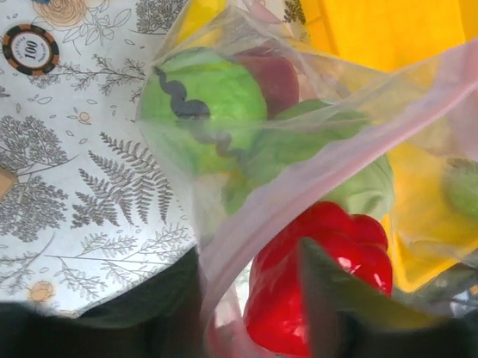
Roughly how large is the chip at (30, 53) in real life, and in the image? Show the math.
Real span ≈ 4.0 cm
Opposite edges: (30, 24), (30, 75)
Span in pixels = 75 - 24 = 51 px
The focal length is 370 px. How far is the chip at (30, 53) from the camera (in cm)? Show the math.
Distance = focal length * real span / span in pixels = 370 * 4.0 / 51 = 29.0 cm
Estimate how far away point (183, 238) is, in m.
0.372
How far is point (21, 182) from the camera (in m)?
0.310
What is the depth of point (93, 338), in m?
0.045
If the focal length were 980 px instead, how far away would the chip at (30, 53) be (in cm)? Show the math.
Distance = focal length * real span / span in pixels = 980 * 4.0 / 51 = 76.9 cm
